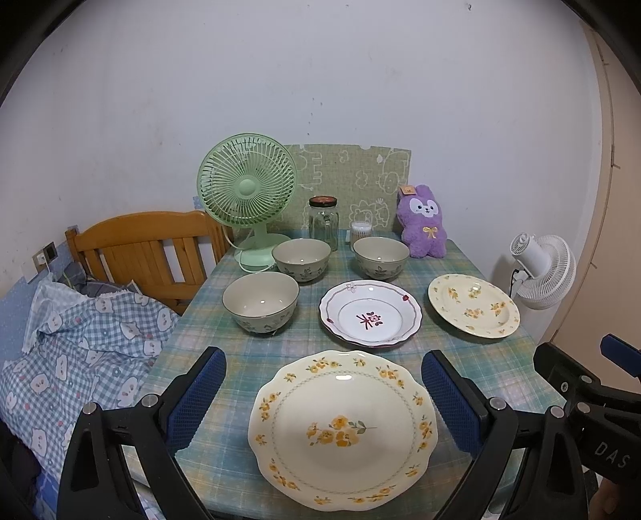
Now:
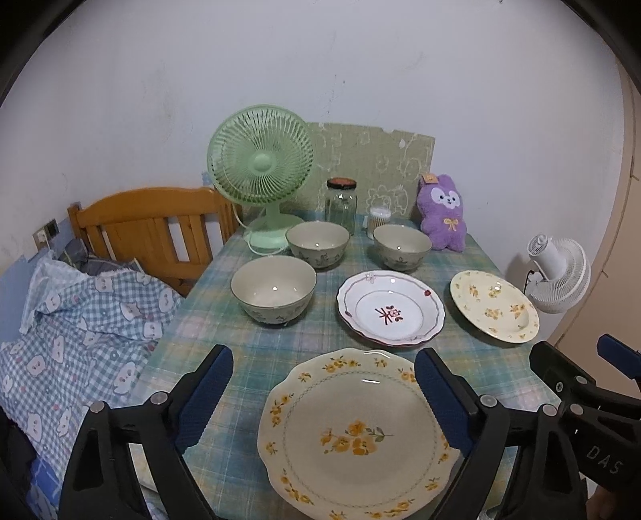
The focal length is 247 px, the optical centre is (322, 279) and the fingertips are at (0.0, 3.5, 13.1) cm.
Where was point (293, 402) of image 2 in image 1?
[280, 399]
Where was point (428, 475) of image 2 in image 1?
[408, 462]
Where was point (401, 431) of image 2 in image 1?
[382, 423]
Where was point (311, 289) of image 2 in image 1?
[294, 299]
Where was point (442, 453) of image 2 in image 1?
[421, 442]
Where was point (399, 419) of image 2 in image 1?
[379, 413]
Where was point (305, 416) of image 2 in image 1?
[291, 412]
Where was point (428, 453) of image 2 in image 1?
[408, 443]
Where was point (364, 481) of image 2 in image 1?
[347, 469]
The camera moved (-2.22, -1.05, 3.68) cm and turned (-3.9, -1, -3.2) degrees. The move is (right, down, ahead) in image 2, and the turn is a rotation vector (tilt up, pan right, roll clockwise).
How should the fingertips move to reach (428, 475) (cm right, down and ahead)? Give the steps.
Match in image 1: (408, 462)
Lens distortion: too large to triangulate
Depth by eye ≈ 17.5 cm
Right of the camera ≈ 10.7 cm
Down from the camera ≈ 20.0 cm
From the fingertips = (right, down, depth) - fingertips = (10.7, 20.0, 17.5) - (0.0, 3.5, 13.1) = (10.7, 16.5, 4.4) cm
If I closed now, would that point be between the fingertips? no
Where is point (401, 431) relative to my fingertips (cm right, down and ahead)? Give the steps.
Match in image 1: (382, 423)
Lens distortion: too large to triangulate
Depth by eye ≈ 23.2 cm
Right of the camera ≈ 8.9 cm
Down from the camera ≈ 17.3 cm
From the fingertips = (right, down, depth) - fingertips = (8.9, 17.3, 23.2) - (0.0, 3.5, 13.1) = (8.9, 13.8, 10.1) cm
If I closed now, would that point be between the fingertips? no
